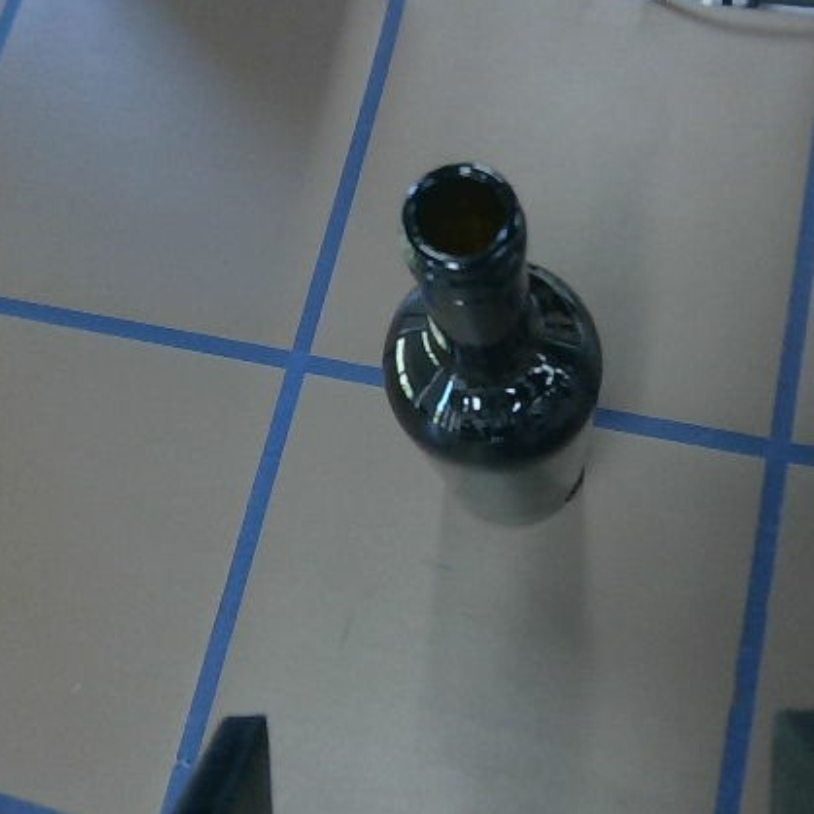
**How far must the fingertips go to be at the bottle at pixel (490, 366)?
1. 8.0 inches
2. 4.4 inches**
2

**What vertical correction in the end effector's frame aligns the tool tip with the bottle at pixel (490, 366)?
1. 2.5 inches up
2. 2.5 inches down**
1

